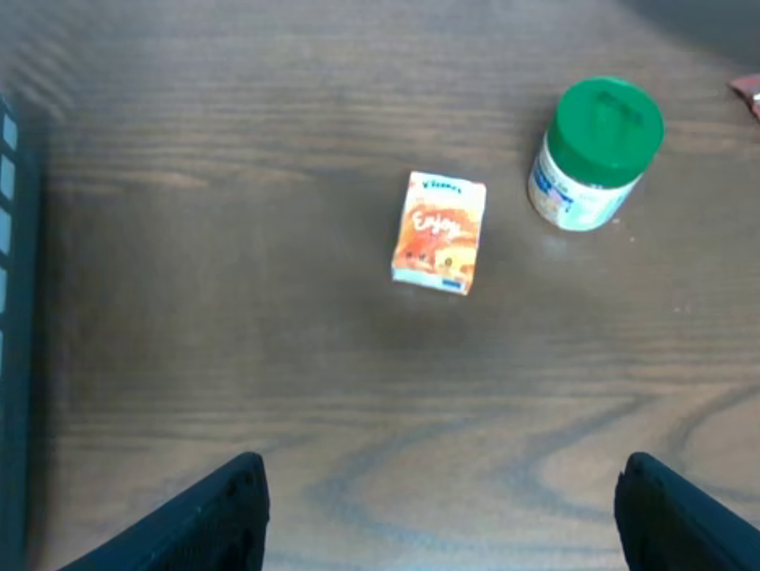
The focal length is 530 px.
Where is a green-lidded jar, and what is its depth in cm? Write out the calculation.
Position in the image: (604, 137)
Edges: (554, 222), (630, 85)
Apparent size = √((630 - 554)² + (222 - 85)²) = 157 px
Physical size ≈ 9.6 cm
Distance = focal length × physical size / apparent size = 530 × 9.6 / 157 = 32.4 cm
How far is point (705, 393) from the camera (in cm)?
34.1
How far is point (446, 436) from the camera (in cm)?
32.2
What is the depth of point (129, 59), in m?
0.41
